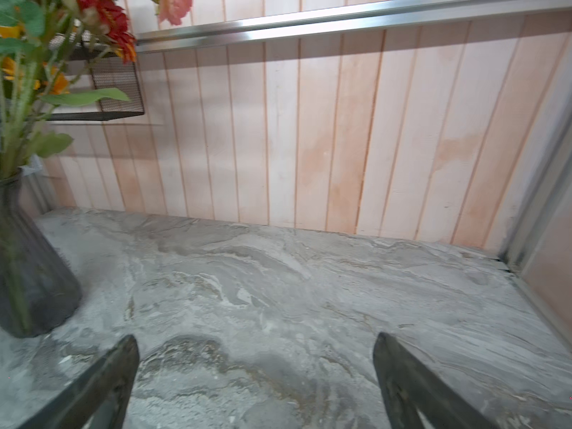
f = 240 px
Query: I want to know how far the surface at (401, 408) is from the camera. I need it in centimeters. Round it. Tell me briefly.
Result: The camera is separated from the surface at (401, 408) by 9 cm.
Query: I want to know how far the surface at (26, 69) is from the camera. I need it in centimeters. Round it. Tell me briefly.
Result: The camera is separated from the surface at (26, 69) by 25 cm.
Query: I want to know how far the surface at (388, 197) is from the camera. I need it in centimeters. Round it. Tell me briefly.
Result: The camera is separated from the surface at (388, 197) by 52 cm.
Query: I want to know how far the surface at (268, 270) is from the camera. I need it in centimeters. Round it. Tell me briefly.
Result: The camera is separated from the surface at (268, 270) by 45 cm.
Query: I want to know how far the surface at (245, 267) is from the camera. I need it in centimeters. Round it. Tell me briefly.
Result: The camera is separated from the surface at (245, 267) by 46 cm.
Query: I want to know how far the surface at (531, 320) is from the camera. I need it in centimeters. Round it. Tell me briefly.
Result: The camera is separated from the surface at (531, 320) by 38 cm.
